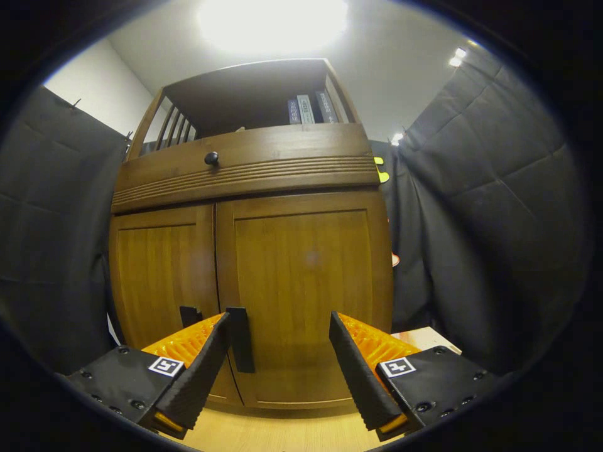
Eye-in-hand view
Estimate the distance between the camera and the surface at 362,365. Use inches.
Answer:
About 2.9 inches.
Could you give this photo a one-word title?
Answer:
Cabinet
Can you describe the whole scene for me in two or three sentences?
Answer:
A brown wooden cabinet with two closed doors stands between dark fabric hangings under a bright ceiling light. Its open top section holds a few upright, dark-coloured items. In the foreground, two black and orange gripper fingers with square black-and-white markers reach in from the bottom.
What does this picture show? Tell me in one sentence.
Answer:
A two-pronged gripper with orange and black fingers is held in front of a brown wooden cabinet.
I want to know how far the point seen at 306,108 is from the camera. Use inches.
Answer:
About 20.0 inches.
